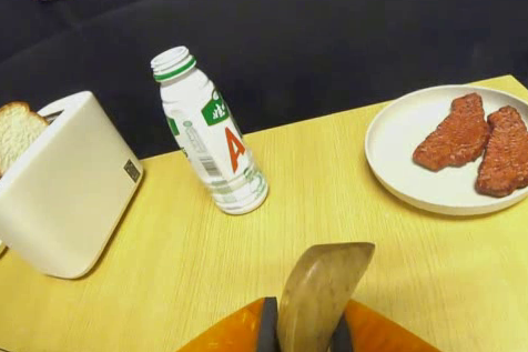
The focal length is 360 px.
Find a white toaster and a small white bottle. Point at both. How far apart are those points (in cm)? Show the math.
White toaster: pixel (58, 191), depth: about 32.5 cm
Small white bottle: pixel (210, 128), depth: about 32.1 cm
Offset in the image plane: about 20.2 cm
Depth offset = 32.5 - 32.1 = 0.4 cm
Total distance = sqrt(offset in the image plane^2 + depth offset^2) = sqrt(20.2^2 + 0.4^2) = 20.2 cm
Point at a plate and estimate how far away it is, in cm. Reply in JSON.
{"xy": [400, 162], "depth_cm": 36.1}
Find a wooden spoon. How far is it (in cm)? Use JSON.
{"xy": [323, 284], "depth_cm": 10.8}
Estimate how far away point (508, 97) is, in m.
0.353
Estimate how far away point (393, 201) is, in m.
0.332
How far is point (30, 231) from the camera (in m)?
0.287
